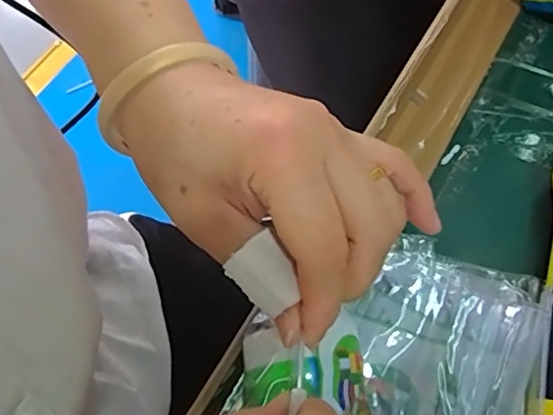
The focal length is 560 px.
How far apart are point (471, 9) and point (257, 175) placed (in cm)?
29.4

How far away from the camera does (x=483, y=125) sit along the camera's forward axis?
366 mm

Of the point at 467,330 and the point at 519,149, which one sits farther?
the point at 519,149

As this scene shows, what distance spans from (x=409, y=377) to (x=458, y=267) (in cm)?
6.9

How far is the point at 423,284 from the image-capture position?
307 mm

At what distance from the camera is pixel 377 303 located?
0.996 feet

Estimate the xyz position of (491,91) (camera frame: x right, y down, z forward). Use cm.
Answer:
(14.8, -8.0, 37.8)

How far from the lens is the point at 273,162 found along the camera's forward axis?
19.4cm

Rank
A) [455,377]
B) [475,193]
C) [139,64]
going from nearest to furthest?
[139,64], [455,377], [475,193]

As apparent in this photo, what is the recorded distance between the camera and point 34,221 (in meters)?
0.244

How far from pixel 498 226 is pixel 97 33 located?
0.254 meters

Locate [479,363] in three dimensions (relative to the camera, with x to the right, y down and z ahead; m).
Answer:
(0.101, 0.077, 0.275)

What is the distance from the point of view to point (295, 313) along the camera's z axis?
210 mm

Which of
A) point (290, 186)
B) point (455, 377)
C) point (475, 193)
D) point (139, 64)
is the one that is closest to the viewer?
point (290, 186)

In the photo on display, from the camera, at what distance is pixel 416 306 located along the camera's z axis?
0.984 feet

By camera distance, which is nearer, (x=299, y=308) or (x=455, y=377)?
(x=299, y=308)

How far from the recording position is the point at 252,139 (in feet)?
0.648

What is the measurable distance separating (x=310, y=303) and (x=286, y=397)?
35 millimetres

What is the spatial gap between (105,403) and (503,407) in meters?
0.206

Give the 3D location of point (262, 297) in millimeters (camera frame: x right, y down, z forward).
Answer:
(-5, 34, 215)

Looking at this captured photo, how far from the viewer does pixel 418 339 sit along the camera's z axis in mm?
293

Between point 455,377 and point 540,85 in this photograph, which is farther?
point 540,85

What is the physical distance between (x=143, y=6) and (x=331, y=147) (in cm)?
11.0
